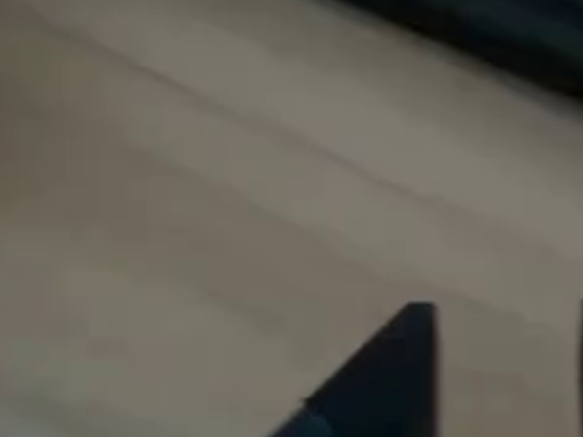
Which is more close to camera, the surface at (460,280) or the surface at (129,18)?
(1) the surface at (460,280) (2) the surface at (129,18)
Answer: (1)
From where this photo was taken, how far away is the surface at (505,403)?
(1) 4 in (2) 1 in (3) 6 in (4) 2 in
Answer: (3)
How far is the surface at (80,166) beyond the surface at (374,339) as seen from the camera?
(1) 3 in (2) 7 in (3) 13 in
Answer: (1)
